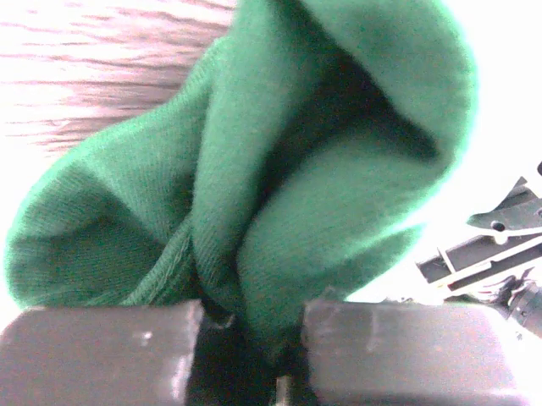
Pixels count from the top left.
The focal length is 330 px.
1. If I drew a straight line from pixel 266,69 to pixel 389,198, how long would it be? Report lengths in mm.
44 millimeters.
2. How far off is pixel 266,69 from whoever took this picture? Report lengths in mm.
83 millimeters.
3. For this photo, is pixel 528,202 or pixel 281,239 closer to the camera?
Pixel 281,239.
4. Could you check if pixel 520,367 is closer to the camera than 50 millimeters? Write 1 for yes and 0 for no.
1
